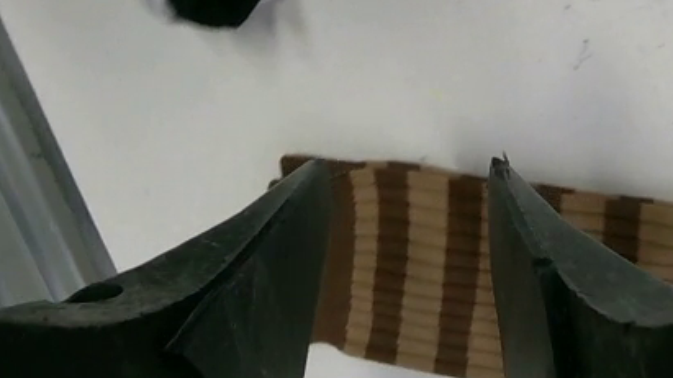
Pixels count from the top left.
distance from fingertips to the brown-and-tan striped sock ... 8.2 centimetres
